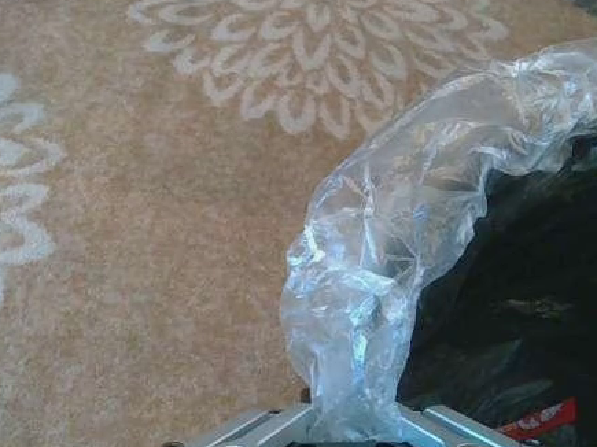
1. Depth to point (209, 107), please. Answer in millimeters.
The depth is 576 millimeters.
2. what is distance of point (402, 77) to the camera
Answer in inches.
I'd say 24.8 inches.
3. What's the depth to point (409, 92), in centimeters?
The depth is 62.2 centimeters.
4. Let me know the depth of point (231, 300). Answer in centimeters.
47.5 centimeters or so.
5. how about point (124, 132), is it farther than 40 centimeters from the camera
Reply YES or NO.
YES
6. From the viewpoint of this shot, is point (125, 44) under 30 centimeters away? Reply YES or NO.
NO
